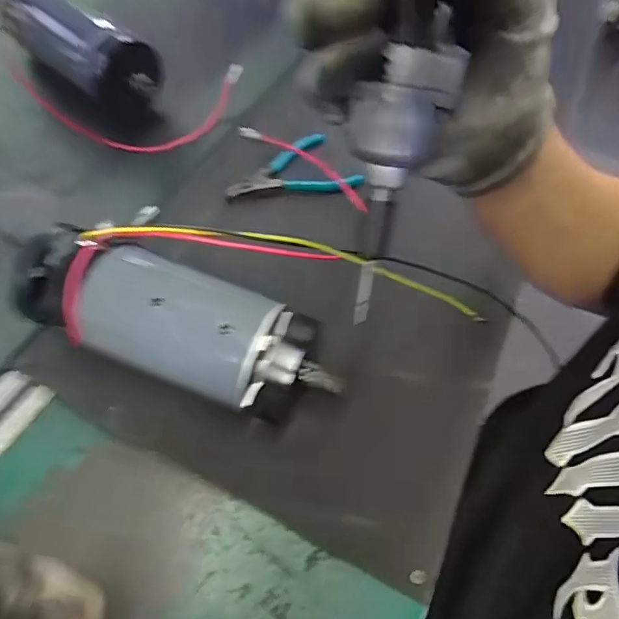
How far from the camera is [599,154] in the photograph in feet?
5.619

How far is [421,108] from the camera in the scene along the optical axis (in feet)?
0.596

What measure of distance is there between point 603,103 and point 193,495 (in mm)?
1793

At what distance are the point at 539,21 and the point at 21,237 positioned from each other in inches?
16.82

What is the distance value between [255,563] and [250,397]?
0.107 meters

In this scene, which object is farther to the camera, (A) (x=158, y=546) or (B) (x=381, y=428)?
(B) (x=381, y=428)

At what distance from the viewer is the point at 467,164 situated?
0.728 ft

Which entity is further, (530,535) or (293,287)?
(293,287)

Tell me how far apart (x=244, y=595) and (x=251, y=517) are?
45mm

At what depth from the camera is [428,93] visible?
0.588 feet

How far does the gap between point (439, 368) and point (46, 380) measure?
1.015 ft

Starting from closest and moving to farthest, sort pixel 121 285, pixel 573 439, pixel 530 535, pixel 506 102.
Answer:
pixel 506 102, pixel 573 439, pixel 530 535, pixel 121 285

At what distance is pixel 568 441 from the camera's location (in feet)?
0.791

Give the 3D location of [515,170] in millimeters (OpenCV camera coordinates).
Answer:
(104, -71, 233)

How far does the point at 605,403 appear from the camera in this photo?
9.32 inches

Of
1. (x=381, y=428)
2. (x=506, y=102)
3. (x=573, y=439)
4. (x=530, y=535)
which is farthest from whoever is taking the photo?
(x=381, y=428)

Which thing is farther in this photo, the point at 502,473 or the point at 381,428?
the point at 381,428

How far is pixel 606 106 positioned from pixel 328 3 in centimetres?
178.8

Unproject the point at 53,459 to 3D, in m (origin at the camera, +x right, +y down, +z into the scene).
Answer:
(-0.180, 0.105, 0.323)

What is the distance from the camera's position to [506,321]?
1.308 feet

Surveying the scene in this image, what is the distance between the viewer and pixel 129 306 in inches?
12.35

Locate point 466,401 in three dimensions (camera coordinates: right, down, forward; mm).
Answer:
(127, 75, 372)

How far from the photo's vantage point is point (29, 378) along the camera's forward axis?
0.346 m
